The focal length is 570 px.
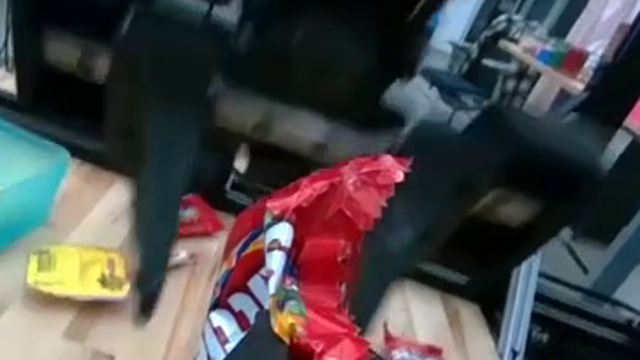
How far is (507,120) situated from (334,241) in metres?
0.09

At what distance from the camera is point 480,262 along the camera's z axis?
8.50 inches

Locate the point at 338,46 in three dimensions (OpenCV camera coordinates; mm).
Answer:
(5, -41, 185)

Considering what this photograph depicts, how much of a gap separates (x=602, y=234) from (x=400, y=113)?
3301mm

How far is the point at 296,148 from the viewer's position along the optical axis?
0.635 feet

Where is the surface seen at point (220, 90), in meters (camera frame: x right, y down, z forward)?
(-0.032, -0.028, 0.183)

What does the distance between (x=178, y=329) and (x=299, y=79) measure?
12.47 inches

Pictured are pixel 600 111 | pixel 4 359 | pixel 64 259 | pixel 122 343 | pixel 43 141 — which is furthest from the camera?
pixel 600 111

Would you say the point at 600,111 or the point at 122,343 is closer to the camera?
the point at 122,343

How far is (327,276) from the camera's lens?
10.8 centimetres

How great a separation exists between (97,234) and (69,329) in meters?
0.14

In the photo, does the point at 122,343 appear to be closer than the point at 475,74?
Yes

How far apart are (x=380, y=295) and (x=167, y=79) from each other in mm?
85

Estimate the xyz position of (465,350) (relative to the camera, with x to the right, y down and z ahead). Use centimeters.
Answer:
(14.6, 17.5, 59.2)

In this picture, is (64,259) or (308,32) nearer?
(308,32)

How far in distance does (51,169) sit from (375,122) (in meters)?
0.36

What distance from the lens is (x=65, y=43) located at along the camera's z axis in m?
0.17

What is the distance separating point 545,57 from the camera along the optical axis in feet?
9.11

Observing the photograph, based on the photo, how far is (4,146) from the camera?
49.9 cm

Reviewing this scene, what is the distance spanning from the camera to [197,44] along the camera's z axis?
17.4cm

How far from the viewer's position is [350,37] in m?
0.18

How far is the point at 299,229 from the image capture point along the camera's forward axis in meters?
0.11

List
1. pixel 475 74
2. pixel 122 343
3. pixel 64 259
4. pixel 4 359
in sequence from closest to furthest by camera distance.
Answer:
pixel 4 359
pixel 122 343
pixel 64 259
pixel 475 74
